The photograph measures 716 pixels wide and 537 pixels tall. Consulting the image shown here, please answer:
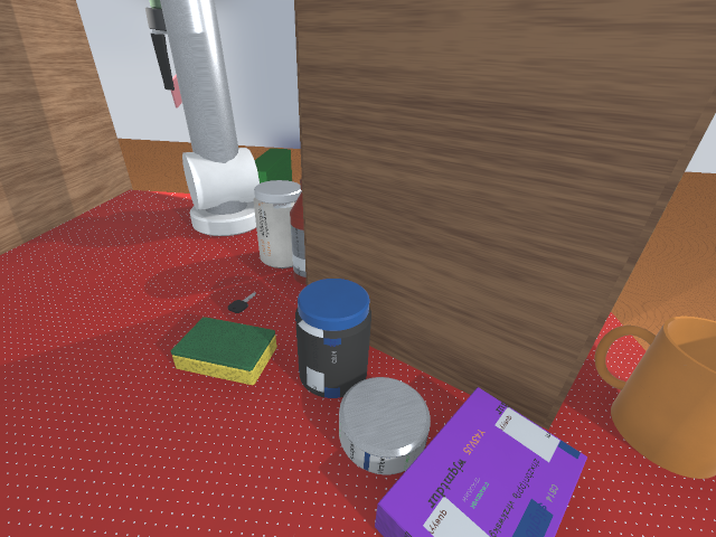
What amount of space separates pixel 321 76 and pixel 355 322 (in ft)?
0.760

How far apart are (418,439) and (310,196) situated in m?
0.269

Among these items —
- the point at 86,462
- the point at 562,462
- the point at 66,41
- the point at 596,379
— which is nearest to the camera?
the point at 562,462

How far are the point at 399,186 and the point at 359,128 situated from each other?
0.066m

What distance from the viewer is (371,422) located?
0.312 m

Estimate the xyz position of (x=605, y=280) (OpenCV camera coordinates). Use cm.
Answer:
(18.8, 0.9, 26.3)

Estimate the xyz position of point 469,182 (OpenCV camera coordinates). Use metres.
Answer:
(0.093, -0.071, 0.289)

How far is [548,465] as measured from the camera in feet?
0.925

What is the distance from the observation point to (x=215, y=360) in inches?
14.78

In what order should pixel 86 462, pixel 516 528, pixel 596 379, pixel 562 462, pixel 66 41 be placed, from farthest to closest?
pixel 66 41 > pixel 596 379 > pixel 86 462 > pixel 562 462 > pixel 516 528

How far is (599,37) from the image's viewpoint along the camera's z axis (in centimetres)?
21.0

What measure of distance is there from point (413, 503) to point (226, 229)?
57.9 cm

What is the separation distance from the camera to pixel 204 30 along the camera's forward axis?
0.568m

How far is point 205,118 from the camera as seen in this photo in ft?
2.014

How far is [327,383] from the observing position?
13.98 inches

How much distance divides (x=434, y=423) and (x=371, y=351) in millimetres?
115

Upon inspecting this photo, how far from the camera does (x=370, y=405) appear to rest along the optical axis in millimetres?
327

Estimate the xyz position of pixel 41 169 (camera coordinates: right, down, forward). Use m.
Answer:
(-0.598, -0.187, 0.658)

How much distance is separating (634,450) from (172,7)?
836 mm

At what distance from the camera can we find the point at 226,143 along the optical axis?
2.121ft

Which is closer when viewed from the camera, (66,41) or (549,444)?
(549,444)

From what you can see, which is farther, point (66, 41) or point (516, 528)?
point (66, 41)

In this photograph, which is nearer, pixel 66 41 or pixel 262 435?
pixel 262 435
